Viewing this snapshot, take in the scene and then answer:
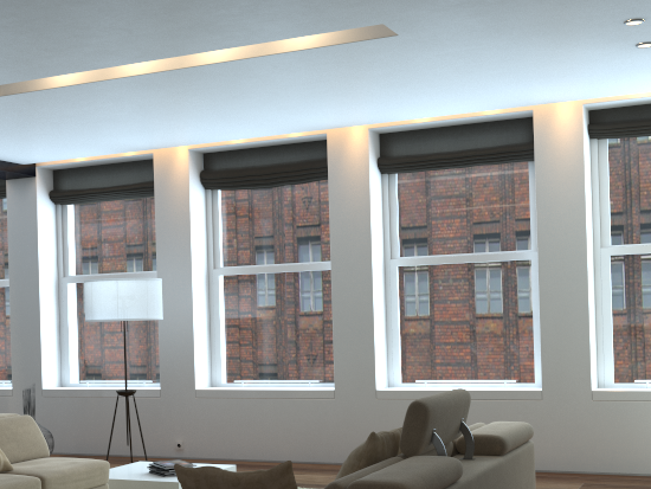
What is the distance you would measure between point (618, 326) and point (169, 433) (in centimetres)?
428

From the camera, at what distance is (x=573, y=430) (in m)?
8.65

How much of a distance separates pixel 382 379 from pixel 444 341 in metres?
0.65

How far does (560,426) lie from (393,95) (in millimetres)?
3042

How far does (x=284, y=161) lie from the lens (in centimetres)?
1009

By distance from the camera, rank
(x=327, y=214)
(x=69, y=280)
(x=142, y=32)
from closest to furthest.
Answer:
(x=142, y=32) → (x=327, y=214) → (x=69, y=280)

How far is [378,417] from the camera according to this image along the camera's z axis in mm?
9293

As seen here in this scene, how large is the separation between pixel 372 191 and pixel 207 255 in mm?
1919

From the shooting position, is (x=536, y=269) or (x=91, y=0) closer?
(x=91, y=0)

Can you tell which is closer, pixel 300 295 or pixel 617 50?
pixel 617 50

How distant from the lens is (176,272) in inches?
400

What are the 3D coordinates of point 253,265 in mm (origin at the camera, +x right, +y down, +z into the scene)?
(-701, 209, 10240)

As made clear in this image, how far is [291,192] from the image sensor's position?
10139 mm

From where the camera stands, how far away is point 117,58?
660 cm

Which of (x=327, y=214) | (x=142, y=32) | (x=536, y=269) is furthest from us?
(x=327, y=214)

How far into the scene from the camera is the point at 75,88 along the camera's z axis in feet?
24.2

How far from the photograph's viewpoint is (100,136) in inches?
365

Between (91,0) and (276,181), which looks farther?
(276,181)

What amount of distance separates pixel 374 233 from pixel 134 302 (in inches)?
87.7

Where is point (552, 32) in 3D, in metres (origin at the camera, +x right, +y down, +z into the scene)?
(1.35, -1.26, 6.49)

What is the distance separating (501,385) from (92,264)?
4468 mm

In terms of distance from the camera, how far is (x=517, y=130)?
364 inches

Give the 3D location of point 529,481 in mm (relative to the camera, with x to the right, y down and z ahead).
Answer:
(1146, 1332, 5921)
